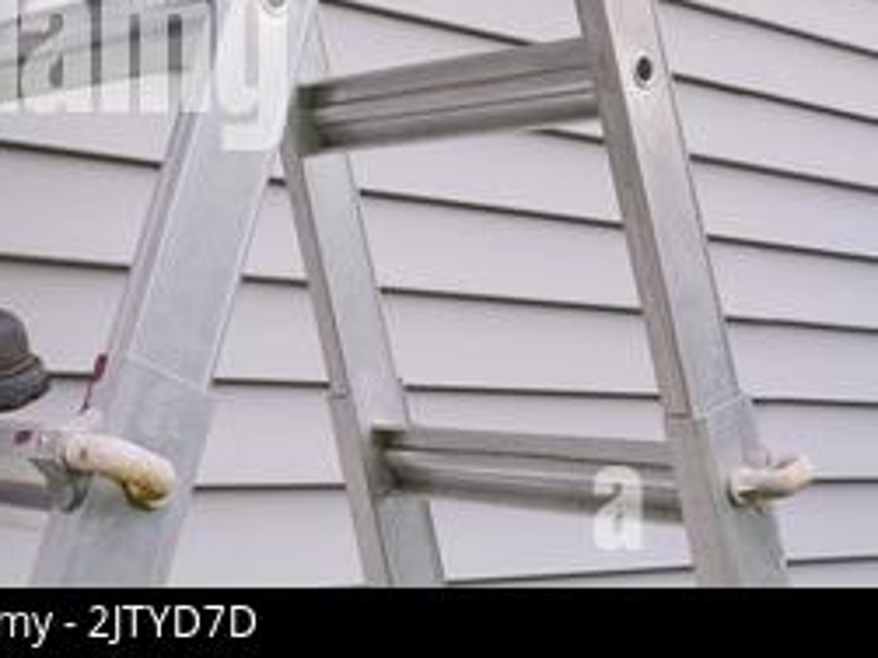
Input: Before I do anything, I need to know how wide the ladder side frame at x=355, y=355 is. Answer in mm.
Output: 59 millimetres
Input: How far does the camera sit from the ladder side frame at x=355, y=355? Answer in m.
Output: 2.243 metres
